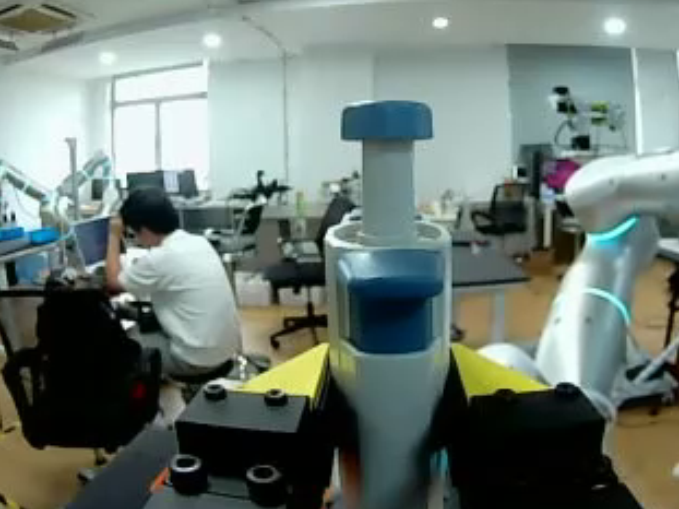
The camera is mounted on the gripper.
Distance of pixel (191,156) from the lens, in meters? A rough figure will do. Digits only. 5.47
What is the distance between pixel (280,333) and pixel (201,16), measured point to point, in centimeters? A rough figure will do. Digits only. 278
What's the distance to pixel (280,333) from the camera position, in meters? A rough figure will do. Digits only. 3.12
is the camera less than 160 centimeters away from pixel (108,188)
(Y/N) N.
